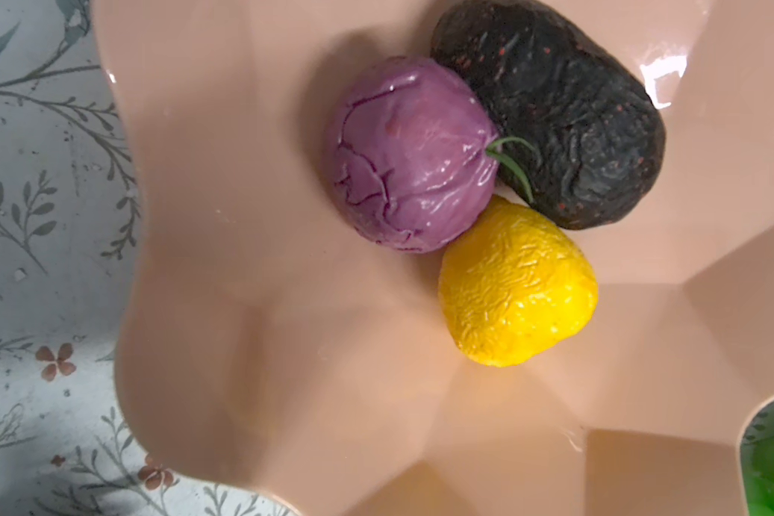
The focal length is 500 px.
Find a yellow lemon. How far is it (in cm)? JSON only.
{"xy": [518, 278], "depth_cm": 15.7}
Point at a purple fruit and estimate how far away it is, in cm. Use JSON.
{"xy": [408, 166], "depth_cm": 14.6}
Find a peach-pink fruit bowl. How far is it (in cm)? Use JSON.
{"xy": [299, 386], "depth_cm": 16.1}
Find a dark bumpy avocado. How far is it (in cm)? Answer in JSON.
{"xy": [557, 94], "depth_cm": 15.8}
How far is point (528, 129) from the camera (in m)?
0.164
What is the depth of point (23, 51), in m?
0.171
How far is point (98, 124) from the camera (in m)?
0.177
